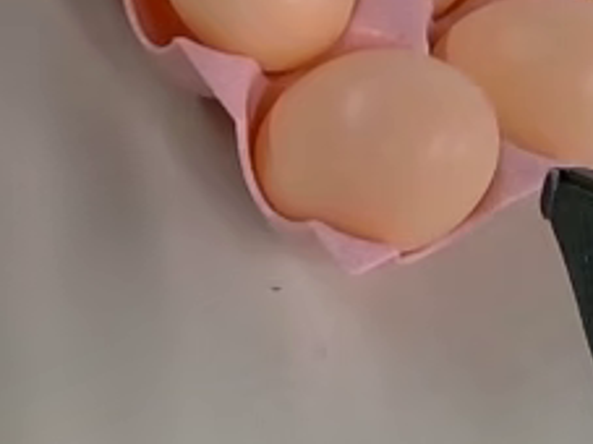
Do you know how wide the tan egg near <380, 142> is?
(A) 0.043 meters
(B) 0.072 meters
A
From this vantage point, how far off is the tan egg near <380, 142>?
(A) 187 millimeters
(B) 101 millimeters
A
